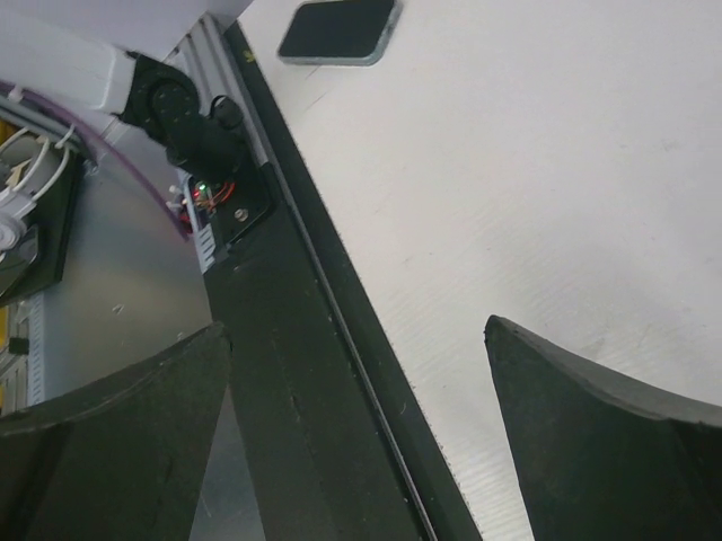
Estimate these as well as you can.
Would the spot at (304, 372) be more than 80 cm from the camera in this shot?
nope
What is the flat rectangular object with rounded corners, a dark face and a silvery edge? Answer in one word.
Phone
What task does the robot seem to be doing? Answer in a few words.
Possibly reaching for a phone
please estimate depth for the spot at pixel (490, 130)
34.4 cm
In the actual world, the spot at (304, 372) is how far from the spot at pixel (328, 219)?
14.2 cm
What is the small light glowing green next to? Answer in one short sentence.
It is next to some red or orange wires.
